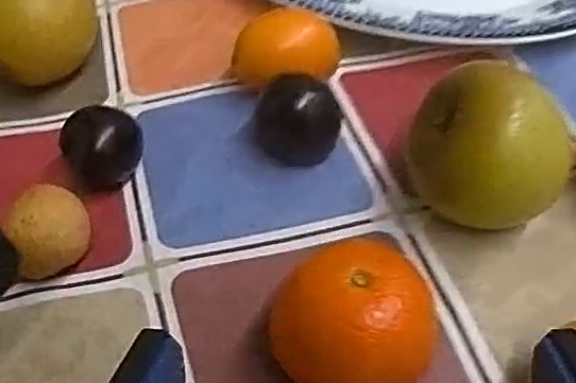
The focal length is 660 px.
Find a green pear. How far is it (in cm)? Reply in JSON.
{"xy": [486, 143], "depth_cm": 17.3}
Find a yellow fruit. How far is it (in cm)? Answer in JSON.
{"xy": [37, 23], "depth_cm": 21.2}
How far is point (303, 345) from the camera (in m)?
0.145
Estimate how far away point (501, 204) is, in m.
0.177
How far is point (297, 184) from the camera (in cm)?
21.0
